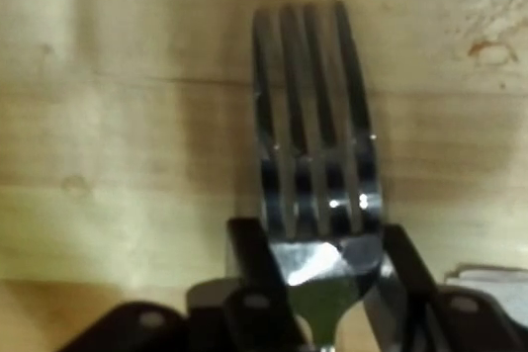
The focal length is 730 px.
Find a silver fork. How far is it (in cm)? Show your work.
Location: (320, 182)
Edges: (302, 7), (335, 345)
Size in pixels = √((335 − 302)² + (345 − 7)²) = 340 px
Actual size ≈ 7.6 cm
Distance from the camera = focal length × actual size / size in pixels = 730 × 7.6 / 340 = 16.3 cm
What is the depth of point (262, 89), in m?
0.160
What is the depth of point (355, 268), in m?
0.161
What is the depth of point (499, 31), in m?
0.158
